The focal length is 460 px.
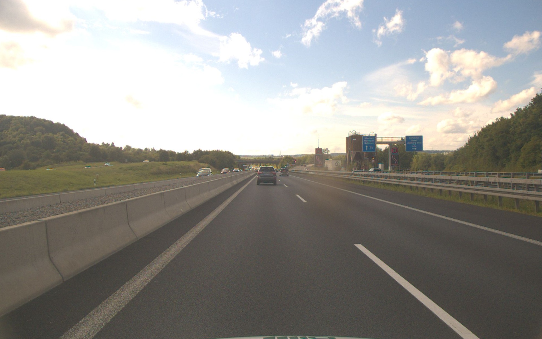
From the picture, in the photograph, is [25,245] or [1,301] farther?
[25,245]

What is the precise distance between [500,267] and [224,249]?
4.75m

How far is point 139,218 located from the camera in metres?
10.2

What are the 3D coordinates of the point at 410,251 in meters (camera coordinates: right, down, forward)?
(2.56, 1.53, 8.65)

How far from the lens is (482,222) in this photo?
518 inches

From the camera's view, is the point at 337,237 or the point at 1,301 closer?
the point at 1,301

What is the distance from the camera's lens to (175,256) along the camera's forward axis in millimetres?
8038

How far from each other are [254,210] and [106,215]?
848 cm

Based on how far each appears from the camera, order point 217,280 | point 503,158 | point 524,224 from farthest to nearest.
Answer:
1. point 503,158
2. point 524,224
3. point 217,280

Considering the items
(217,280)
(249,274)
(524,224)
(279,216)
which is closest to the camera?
(217,280)

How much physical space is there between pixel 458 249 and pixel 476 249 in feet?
1.27

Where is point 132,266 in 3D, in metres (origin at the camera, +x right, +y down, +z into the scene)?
(-2.24, 1.49, 7.14)

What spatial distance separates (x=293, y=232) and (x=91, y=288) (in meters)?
6.08

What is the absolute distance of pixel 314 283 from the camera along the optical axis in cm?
613

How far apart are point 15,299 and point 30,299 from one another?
324 millimetres

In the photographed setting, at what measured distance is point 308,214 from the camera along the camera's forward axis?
50.4 feet

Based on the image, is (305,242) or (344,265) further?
(305,242)

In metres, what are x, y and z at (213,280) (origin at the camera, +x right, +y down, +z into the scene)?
(-0.85, 1.49, 6.25)

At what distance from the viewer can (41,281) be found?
5.47m

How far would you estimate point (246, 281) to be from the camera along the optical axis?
6.28m

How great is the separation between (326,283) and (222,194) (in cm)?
2055

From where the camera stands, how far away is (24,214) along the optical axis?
29.7ft

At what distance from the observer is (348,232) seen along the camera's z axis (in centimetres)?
1125
